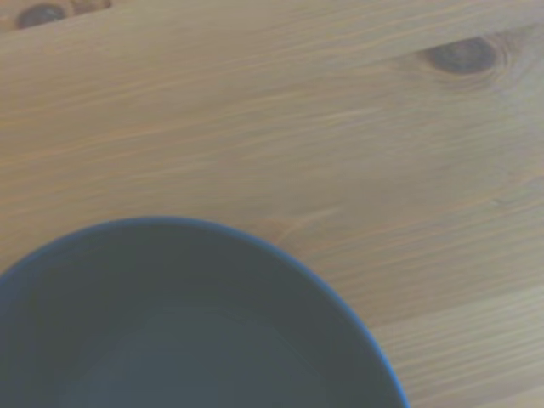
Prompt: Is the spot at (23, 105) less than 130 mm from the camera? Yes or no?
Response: No

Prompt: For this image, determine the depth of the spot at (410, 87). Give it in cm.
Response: Roughly 19.6 cm

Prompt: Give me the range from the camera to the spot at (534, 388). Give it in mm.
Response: Roughly 175 mm

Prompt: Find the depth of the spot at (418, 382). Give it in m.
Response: Roughly 0.176 m

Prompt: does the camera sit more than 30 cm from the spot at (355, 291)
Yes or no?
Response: No

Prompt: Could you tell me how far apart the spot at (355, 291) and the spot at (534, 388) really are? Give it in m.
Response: Roughly 0.066 m

